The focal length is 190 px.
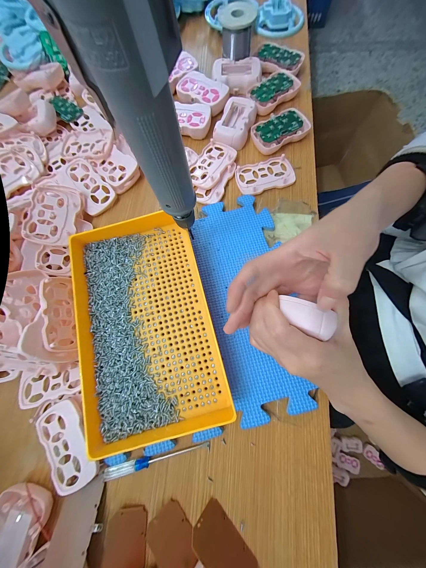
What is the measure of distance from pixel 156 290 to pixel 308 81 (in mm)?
461

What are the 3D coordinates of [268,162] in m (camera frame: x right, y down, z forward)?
(0.088, -0.195, 0.300)

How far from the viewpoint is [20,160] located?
29.1cm

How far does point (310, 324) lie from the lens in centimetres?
15.0

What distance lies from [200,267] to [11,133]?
374mm

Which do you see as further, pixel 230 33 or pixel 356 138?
pixel 356 138

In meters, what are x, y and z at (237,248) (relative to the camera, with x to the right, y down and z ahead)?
(0.034, -0.049, 0.259)

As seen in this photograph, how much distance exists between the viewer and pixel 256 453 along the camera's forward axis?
8.29 inches

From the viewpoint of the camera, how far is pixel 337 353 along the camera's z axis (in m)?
0.158

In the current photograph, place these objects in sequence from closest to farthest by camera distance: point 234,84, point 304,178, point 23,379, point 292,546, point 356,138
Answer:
1. point 292,546
2. point 23,379
3. point 304,178
4. point 234,84
5. point 356,138

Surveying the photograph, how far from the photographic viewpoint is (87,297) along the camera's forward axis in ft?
0.770

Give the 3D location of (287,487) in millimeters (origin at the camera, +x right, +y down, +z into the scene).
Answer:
(80, 219, 202)

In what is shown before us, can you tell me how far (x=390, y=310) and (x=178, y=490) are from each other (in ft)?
1.113

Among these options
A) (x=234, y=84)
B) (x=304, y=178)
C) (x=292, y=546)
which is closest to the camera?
(x=292, y=546)

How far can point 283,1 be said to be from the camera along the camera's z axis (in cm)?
37.2

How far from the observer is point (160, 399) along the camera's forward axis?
0.208 m

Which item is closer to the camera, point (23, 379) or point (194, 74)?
point (23, 379)

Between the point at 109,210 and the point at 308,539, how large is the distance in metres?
0.468

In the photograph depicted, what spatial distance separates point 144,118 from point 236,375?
0.776 feet

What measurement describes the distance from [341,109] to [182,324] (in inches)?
48.03

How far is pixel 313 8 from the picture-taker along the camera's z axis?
1.478m

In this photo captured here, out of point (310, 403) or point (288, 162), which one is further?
point (288, 162)

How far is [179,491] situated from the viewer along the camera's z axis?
0.206 meters
